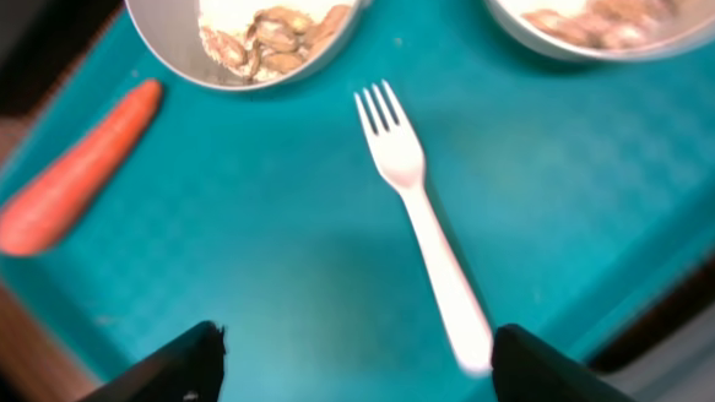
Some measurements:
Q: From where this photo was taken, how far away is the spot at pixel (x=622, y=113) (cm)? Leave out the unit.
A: 19.7
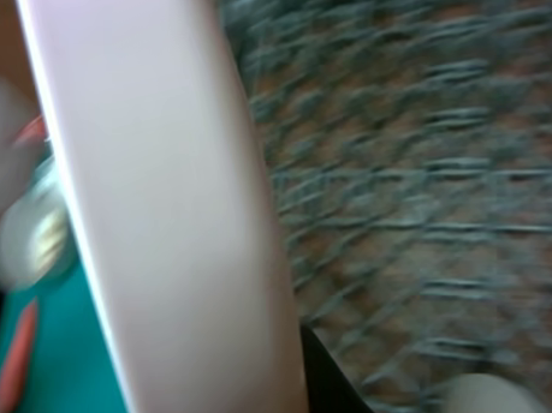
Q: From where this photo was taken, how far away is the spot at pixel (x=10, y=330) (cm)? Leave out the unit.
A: 51.7
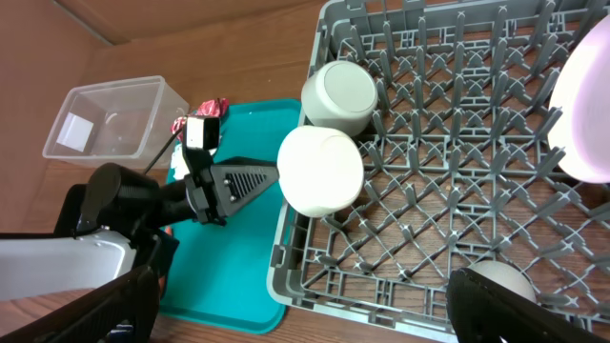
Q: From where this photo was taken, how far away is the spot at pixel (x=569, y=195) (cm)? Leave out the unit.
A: 37.7
